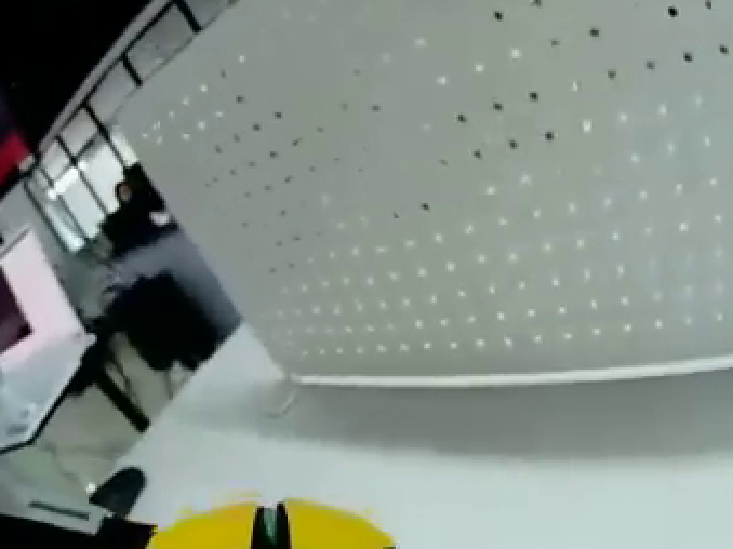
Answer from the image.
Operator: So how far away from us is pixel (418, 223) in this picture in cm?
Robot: approx. 33.8 centimetres
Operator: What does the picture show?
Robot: A tilted, blurry view of a white perforated panel standing on a white tabletop, with yellow gripper parts at the bottom edge and a room with dark furniture and a person in the background on the left.
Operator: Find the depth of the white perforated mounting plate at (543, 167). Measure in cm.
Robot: approx. 27.2 centimetres
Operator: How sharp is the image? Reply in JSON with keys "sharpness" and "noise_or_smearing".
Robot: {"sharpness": "soft and blurry", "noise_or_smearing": true}
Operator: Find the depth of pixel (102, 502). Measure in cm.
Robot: approx. 41.9 centimetres
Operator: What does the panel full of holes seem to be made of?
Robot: It looks like painted metal or hard plastic.
